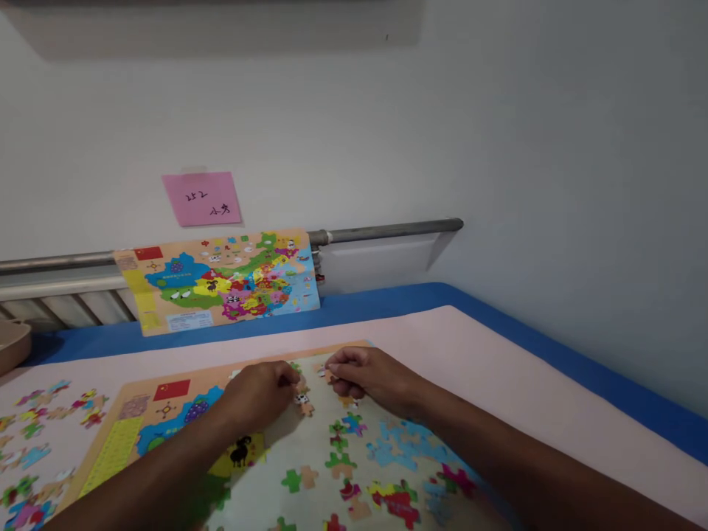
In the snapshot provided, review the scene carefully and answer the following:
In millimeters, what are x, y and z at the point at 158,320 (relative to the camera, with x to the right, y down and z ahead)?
(-448, 173, 439)

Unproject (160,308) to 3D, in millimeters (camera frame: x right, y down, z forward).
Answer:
(-440, 134, 437)

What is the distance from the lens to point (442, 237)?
0.772 meters

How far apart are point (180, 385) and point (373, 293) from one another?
0.501 metres

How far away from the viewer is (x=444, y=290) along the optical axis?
664 millimetres

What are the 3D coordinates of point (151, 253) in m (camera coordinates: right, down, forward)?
(-0.423, -0.034, 0.398)

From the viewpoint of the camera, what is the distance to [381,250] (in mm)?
728

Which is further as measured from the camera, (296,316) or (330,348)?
(296,316)

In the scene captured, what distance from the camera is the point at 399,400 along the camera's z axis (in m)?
0.282

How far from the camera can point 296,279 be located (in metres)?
0.542

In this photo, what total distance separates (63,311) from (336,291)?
0.739 meters

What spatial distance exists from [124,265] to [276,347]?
40.2cm

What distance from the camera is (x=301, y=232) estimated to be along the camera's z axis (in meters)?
0.518

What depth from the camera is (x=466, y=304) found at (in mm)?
621

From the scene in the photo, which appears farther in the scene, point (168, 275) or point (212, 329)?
point (212, 329)

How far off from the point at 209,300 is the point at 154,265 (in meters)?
0.159

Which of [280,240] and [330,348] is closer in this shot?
[330,348]

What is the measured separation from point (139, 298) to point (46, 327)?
0.988ft

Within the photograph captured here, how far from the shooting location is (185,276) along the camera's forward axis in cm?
44.1

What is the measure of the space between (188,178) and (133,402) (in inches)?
21.83

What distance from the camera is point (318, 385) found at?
0.368 m
